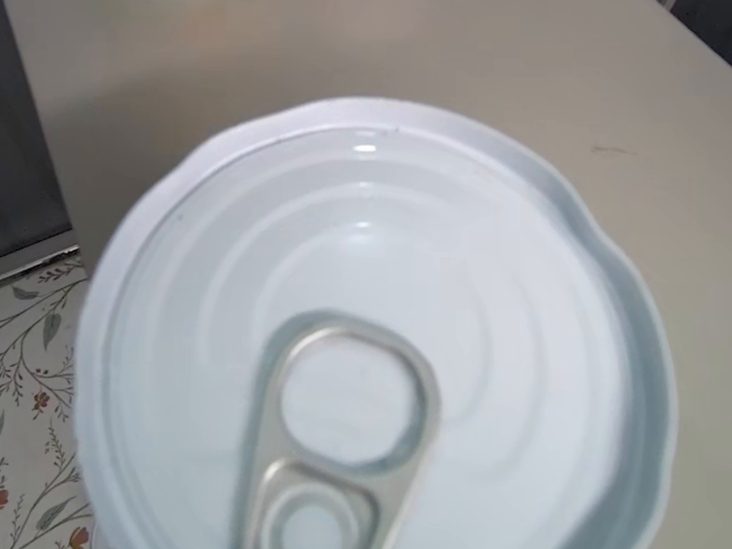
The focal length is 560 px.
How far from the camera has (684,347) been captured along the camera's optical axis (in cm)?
14.6

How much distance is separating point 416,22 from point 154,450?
0.553ft

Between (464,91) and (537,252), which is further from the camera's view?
(464,91)

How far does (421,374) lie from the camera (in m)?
0.070

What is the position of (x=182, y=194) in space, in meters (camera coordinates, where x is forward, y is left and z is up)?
(0.082, 0.028, 0.011)

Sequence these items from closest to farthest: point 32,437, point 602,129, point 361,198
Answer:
point 361,198, point 602,129, point 32,437

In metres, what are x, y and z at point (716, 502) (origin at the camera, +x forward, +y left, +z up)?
(0.130, -0.076, -0.046)

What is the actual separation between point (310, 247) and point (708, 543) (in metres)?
0.108

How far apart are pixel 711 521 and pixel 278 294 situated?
0.364 ft

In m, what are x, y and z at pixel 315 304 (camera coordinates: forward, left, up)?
(0.075, 0.007, -0.004)

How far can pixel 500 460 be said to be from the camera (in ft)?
0.222

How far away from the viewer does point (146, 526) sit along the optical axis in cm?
6.2

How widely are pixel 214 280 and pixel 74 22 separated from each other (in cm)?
15.3

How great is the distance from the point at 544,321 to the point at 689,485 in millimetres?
81

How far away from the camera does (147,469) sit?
0.211 feet

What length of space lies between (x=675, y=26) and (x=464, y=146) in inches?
6.29

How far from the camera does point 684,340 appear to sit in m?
0.146

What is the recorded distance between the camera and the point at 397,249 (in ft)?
0.263

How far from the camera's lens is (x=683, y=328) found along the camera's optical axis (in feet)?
0.486

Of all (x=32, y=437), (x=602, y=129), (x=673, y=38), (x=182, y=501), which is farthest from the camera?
(x=32, y=437)

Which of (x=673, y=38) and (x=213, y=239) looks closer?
(x=213, y=239)

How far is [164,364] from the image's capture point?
0.232ft
